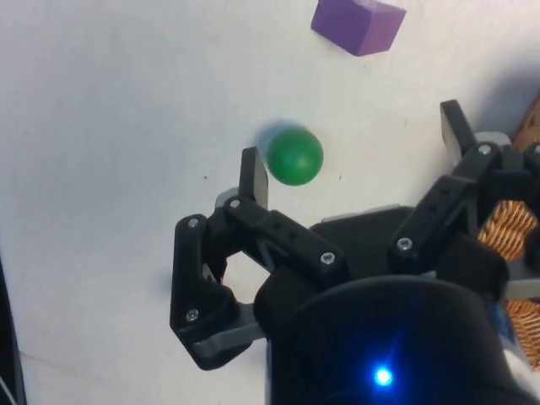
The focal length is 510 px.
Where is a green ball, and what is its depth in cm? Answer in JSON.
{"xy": [295, 156], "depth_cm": 37.5}
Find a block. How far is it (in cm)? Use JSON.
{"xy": [363, 27], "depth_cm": 32.4}
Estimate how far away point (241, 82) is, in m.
0.38
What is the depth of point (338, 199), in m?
0.45
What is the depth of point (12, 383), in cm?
61.6
